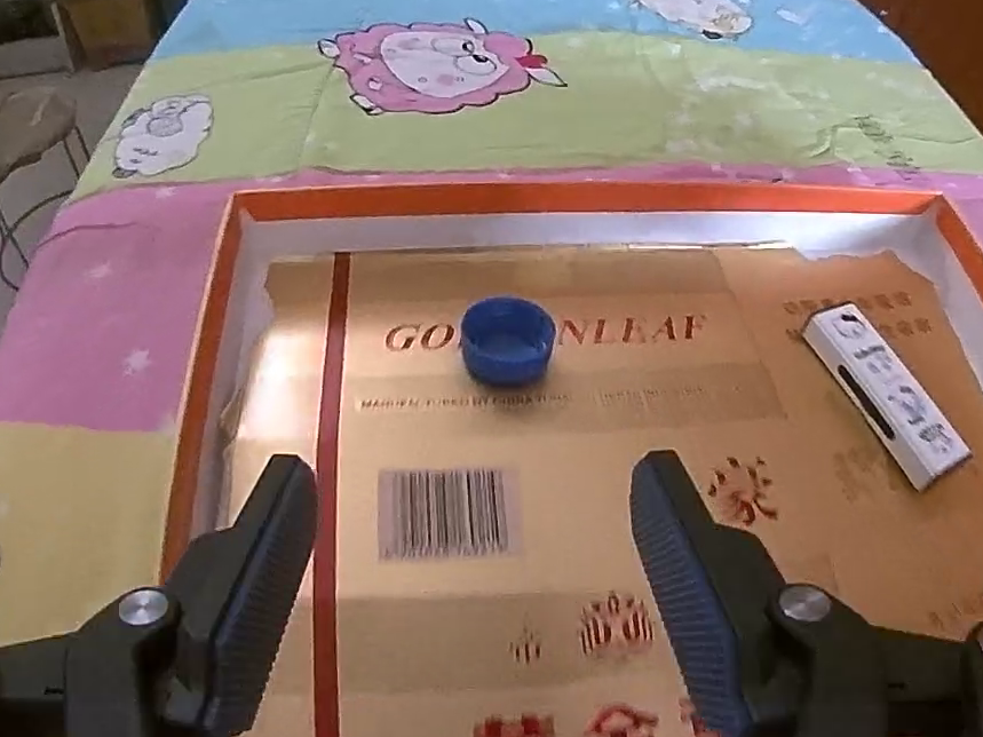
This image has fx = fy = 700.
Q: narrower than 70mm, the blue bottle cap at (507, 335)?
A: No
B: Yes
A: B
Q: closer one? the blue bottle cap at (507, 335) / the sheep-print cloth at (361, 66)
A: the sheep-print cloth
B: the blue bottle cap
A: B
